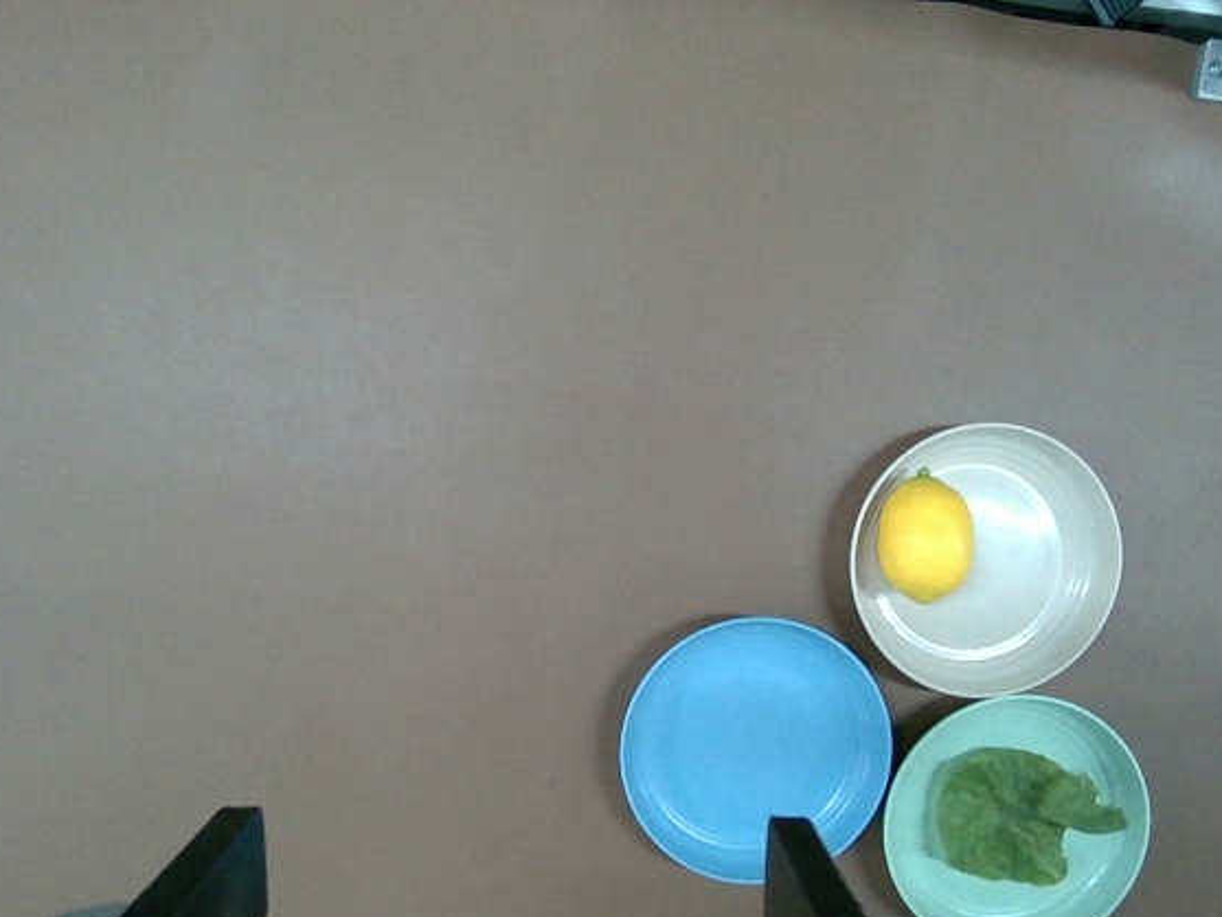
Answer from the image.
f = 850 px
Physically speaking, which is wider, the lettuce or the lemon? lettuce
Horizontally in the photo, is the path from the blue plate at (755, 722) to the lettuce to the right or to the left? right
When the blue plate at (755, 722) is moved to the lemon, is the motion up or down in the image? up
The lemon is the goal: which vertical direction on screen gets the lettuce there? up
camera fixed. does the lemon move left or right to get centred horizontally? left
